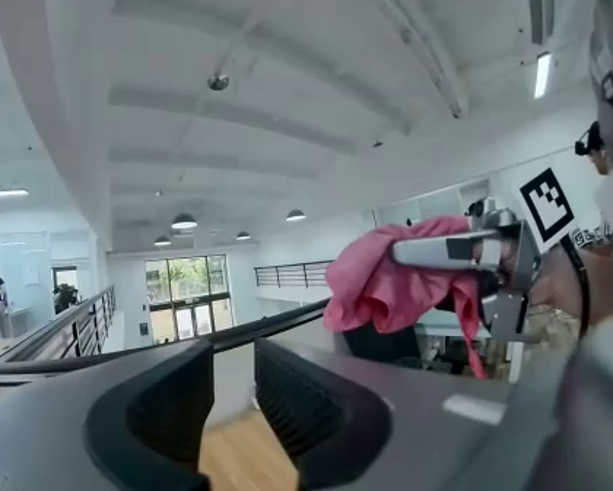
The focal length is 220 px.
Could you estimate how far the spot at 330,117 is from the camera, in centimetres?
Its depth is about 411.3 cm.
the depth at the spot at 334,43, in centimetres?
Somewhere near 222.6 cm.
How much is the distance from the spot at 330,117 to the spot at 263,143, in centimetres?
roughly 147.4 cm
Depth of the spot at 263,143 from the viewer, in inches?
It's about 171.2 in away.
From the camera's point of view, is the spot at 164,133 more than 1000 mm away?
Yes.
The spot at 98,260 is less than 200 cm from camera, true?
No.
